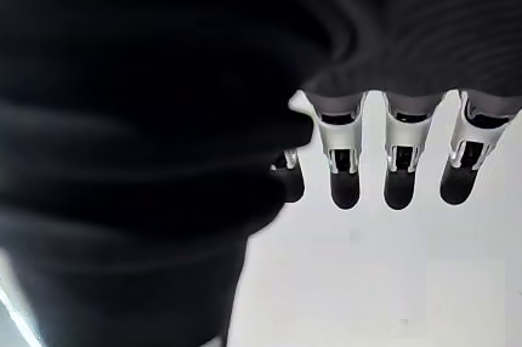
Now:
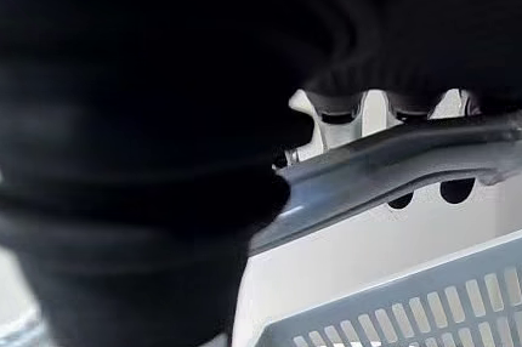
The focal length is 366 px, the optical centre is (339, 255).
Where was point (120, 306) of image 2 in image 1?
on the gripper
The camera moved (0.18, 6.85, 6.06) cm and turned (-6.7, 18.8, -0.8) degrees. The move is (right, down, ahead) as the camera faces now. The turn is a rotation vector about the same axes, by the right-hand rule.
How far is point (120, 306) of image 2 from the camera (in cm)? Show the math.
Match in image 1: it moves with the camera, so can't triangulate
Estimated depth: about 6.3 cm
